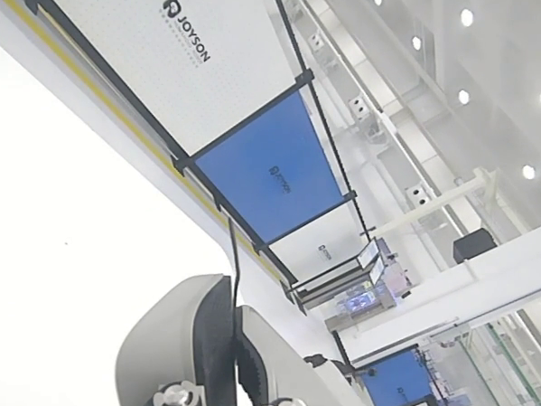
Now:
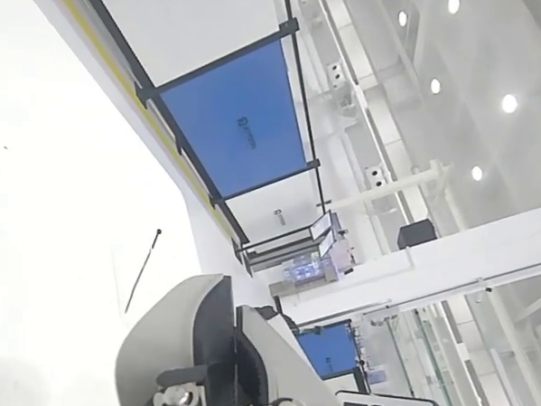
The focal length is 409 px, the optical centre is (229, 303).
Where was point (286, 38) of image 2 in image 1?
[304, 87]
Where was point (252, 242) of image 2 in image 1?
[301, 281]
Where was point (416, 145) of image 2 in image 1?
[455, 157]
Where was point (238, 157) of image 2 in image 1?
[275, 203]
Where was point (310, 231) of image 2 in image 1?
[358, 261]
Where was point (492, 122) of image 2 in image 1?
[534, 119]
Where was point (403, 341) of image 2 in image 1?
[481, 359]
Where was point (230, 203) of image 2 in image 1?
[274, 247]
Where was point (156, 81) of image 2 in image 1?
[190, 151]
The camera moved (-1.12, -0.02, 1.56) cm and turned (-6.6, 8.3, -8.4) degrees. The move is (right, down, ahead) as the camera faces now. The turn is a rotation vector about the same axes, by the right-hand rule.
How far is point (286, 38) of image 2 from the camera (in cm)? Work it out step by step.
Same point in image 1: (304, 87)
Lens distortion: small
Without the rotation = (304, 87) rotated by (6.6, -8.3, 8.4) degrees = (283, 38)
Shift in x = 283 - 286 = -3 px, too small to triangulate
Estimated depth: about 234.7 cm
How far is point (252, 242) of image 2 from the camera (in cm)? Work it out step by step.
Same point in image 1: (301, 281)
Lens distortion: small
Without the rotation = (301, 281) rotated by (6.6, -8.3, 8.4) degrees = (248, 240)
Shift in x = 248 - 252 = -4 px, too small to triangulate
Estimated depth: about 440.3 cm
